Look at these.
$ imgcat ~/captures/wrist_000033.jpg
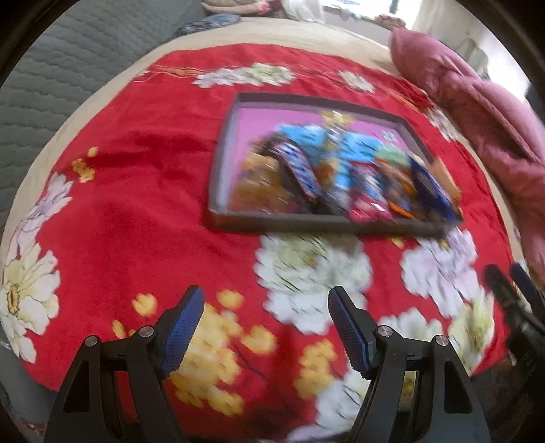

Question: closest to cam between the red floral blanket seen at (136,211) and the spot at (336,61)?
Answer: the red floral blanket seen at (136,211)

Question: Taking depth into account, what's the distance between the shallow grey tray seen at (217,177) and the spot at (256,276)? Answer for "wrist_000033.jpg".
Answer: approx. 9.7 centimeters

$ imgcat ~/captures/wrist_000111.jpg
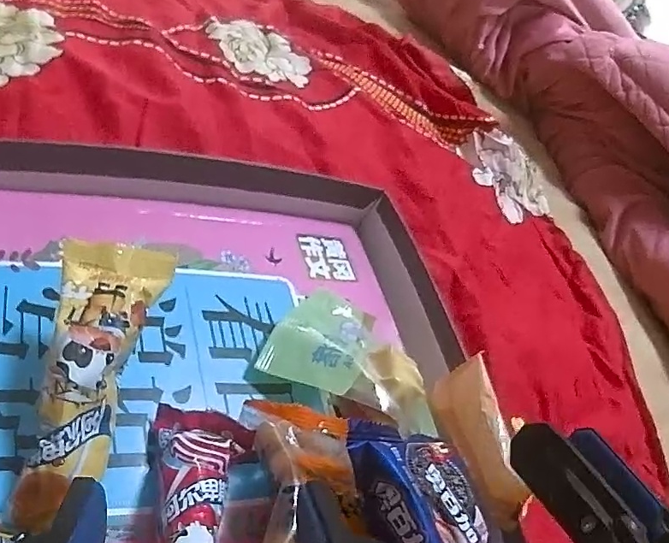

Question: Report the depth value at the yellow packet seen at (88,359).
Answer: approx. 14.7 centimeters

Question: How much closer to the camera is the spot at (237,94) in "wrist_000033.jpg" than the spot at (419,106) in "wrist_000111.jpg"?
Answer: 22.5 centimeters

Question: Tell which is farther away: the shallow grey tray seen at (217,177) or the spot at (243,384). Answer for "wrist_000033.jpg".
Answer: the shallow grey tray seen at (217,177)

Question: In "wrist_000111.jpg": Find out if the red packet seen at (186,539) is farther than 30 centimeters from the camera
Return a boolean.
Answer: false

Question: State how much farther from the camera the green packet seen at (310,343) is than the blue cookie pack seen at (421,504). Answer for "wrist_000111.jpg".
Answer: approx. 7.6 centimeters

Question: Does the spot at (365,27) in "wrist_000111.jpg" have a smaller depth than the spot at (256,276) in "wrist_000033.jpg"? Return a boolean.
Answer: false

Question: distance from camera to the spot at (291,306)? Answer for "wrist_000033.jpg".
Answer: approx. 16.3 centimeters

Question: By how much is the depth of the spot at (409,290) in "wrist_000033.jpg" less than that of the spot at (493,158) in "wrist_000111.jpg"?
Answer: 33.2 centimeters

